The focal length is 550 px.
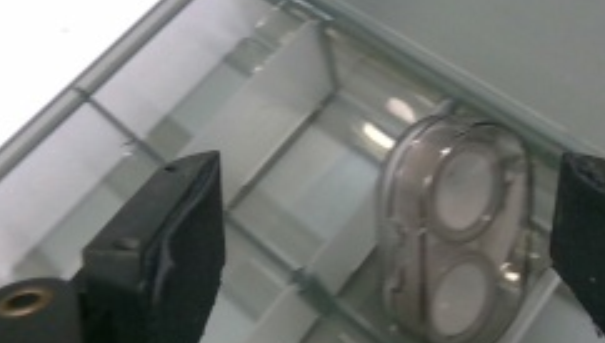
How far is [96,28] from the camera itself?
23.8 cm

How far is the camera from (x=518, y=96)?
0.582 feet

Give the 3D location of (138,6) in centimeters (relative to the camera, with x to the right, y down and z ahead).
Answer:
(-7.0, -7.2, 23.9)

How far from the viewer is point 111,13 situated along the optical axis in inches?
9.45

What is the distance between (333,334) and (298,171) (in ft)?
0.185

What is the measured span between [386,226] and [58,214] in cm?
12.4

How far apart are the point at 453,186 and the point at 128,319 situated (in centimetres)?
9.1

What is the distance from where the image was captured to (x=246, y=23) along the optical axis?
0.209m

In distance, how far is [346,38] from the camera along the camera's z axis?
173 mm

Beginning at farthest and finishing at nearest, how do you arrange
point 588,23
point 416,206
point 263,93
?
point 588,23 → point 263,93 → point 416,206

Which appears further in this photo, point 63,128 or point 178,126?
point 178,126

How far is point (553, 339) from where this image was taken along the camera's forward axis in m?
0.155

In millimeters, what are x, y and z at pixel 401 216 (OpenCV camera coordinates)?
(25, 11, 133)

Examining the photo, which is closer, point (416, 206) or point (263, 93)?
point (416, 206)

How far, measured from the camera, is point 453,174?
0.431 ft

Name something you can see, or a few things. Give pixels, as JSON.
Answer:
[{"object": "small clear plastic case", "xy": [456, 236]}]

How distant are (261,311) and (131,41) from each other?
9.6cm

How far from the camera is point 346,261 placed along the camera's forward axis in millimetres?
155
